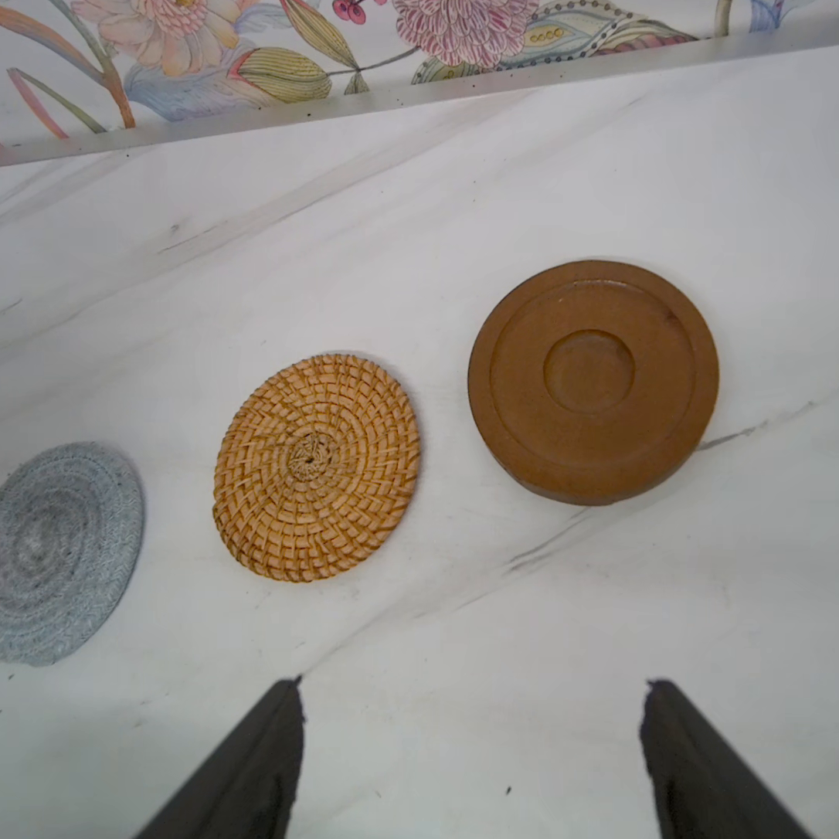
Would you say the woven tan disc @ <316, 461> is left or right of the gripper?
left
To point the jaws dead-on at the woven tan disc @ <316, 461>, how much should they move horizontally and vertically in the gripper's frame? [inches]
3.0 in left, 1.5 in down
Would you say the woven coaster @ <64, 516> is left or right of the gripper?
left
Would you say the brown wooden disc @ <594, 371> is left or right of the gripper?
right
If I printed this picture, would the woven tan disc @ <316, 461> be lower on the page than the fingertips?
no
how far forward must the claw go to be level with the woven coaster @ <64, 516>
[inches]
about 6.2 in
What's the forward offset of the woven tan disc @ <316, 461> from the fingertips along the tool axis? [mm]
about 154 mm
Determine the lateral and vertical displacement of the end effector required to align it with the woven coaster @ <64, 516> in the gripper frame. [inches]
8.4 in left, 2.9 in down
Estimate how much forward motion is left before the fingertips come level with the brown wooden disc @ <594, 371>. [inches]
about 6.3 in
